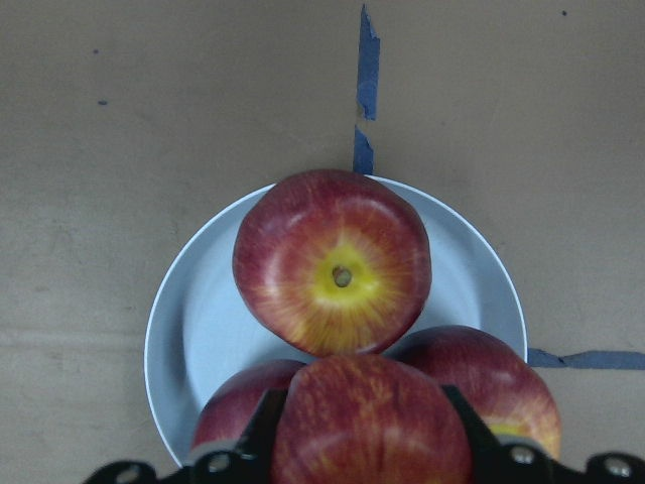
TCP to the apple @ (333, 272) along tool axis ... 0.9 cm
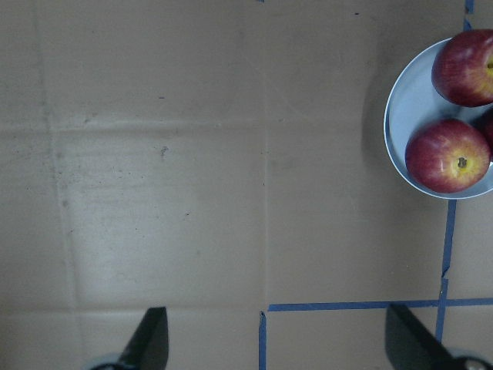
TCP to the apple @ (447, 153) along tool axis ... 21.4 cm
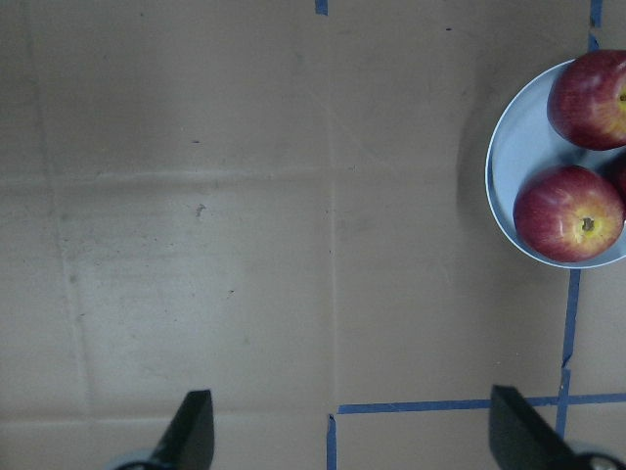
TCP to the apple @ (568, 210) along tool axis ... 20.4 cm
